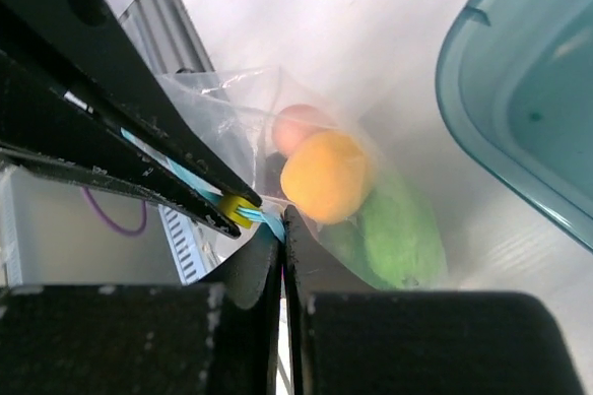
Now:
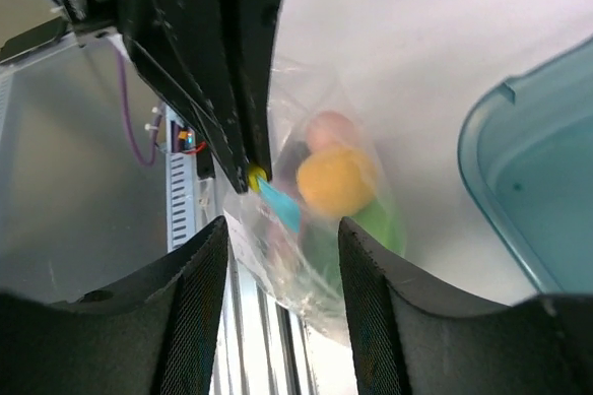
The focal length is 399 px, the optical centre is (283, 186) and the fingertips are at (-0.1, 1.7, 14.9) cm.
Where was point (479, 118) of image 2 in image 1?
[453, 57]
